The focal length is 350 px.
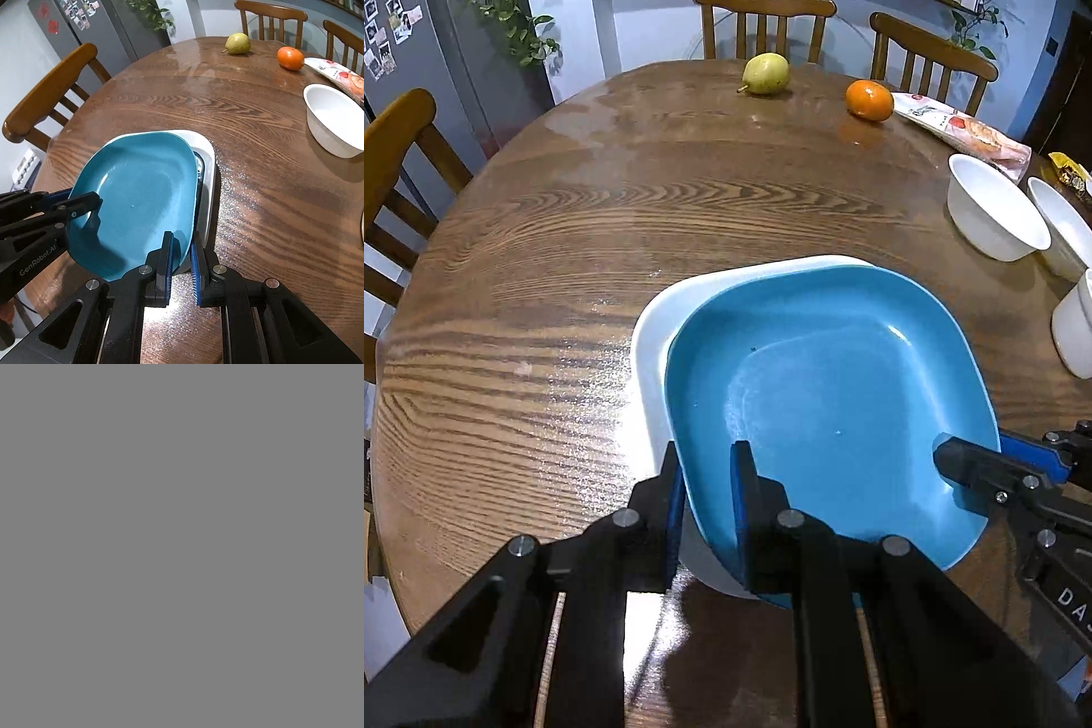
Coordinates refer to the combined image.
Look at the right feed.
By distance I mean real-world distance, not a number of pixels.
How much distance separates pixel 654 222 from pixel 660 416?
0.144 meters

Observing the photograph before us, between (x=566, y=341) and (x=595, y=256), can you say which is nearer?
(x=566, y=341)

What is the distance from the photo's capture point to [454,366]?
16.5 centimetres

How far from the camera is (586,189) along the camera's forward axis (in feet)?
0.763

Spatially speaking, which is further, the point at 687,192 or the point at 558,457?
the point at 687,192

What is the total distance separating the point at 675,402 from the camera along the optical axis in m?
0.119

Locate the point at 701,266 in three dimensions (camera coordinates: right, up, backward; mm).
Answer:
(-16, 59, -199)

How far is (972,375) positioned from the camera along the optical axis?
118 mm

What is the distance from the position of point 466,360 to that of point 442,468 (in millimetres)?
69

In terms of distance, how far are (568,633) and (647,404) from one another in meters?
0.098

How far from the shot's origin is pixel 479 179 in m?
0.254

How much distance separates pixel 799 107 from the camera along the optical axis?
311 mm

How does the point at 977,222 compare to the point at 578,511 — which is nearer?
the point at 578,511

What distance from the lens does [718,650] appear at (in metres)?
0.113

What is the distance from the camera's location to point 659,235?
0.685 feet

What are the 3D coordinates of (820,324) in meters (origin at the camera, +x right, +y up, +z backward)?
(0.041, 0.018, -0.147)

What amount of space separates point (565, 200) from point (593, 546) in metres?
0.255
